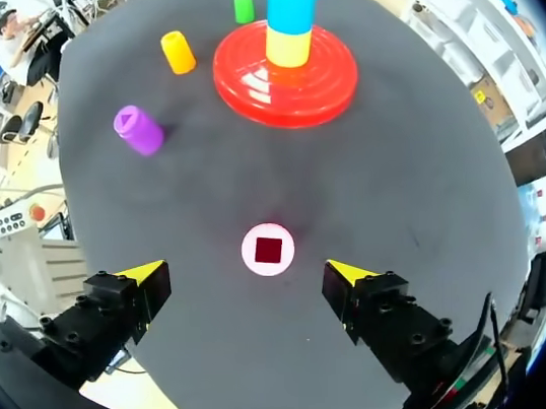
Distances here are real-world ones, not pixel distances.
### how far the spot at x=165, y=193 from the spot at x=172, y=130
roughly 0.071 m

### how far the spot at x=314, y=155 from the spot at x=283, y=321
roughly 0.160 m

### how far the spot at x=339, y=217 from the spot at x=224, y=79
roughly 0.179 m

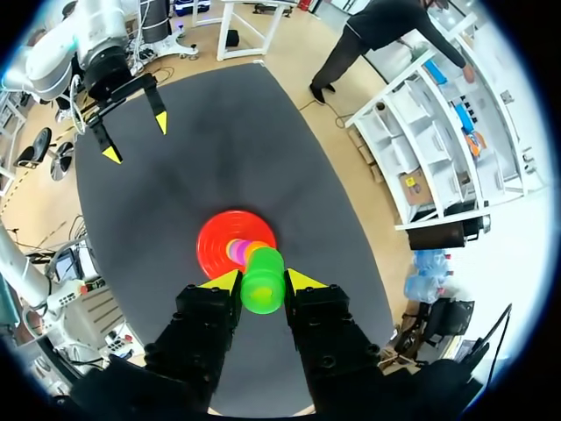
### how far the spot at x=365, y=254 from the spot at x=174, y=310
roughly 0.525 m

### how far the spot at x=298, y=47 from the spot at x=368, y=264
roughly 2.456 m

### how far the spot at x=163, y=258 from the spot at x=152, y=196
roughly 0.143 m

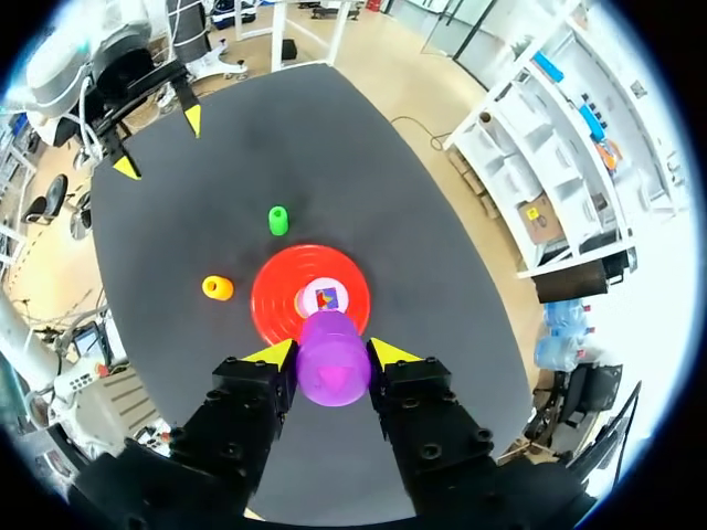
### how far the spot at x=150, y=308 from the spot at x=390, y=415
roughly 0.393 m

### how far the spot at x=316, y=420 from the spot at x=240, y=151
roughly 0.475 m

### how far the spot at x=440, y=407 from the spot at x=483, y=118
roughly 1.523 m

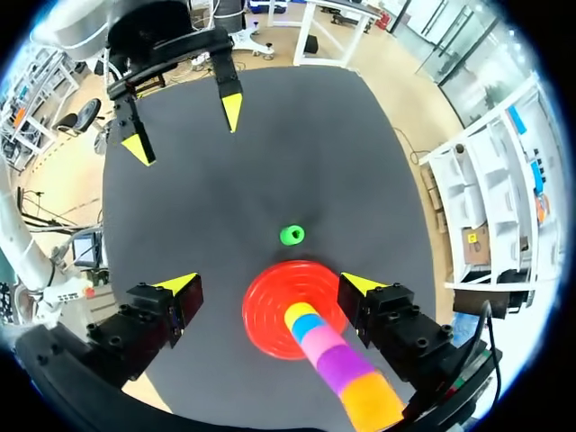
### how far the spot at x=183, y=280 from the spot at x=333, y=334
roughly 0.151 m

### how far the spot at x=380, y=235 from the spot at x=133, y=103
roughly 0.414 m

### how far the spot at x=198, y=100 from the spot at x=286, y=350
roughly 0.504 m

